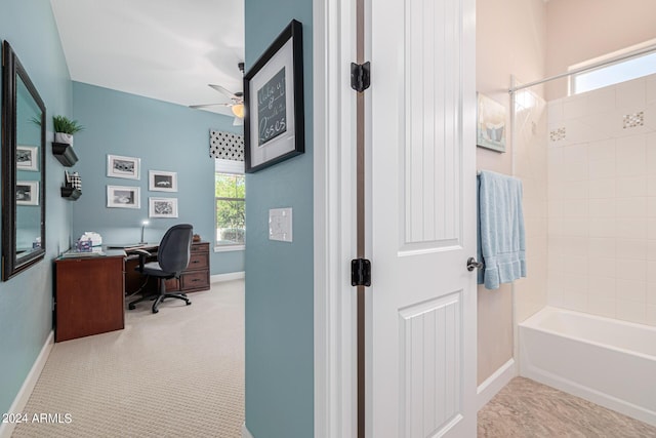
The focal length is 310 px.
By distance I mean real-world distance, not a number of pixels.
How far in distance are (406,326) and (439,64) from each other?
101cm

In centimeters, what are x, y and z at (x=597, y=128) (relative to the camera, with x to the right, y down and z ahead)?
(210, -70, 238)

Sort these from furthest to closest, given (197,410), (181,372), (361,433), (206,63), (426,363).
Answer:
(206,63) > (181,372) > (197,410) > (426,363) > (361,433)

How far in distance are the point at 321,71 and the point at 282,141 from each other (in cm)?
30

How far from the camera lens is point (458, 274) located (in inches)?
51.4

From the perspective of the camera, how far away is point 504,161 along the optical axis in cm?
204

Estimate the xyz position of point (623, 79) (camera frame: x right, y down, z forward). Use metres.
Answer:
(2.22, -1.04, 2.29)

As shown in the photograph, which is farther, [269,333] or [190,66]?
[190,66]

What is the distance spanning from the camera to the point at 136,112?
4.40 metres

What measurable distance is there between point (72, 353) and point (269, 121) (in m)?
2.73

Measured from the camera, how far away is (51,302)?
2715mm

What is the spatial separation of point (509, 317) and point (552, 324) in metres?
0.67

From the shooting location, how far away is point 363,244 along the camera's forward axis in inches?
38.2

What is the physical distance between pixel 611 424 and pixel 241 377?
2.21 m

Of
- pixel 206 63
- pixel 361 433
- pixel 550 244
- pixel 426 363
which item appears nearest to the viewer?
pixel 361 433

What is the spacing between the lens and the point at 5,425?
1518 millimetres

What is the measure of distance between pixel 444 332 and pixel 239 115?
11.0 feet

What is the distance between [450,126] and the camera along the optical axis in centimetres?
126

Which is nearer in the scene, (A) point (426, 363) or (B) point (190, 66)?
(A) point (426, 363)

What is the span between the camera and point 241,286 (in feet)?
15.9

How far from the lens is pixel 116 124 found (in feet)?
13.9

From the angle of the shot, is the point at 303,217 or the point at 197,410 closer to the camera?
the point at 303,217

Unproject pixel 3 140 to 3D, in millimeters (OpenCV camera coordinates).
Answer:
(-1592, -387, 1497)
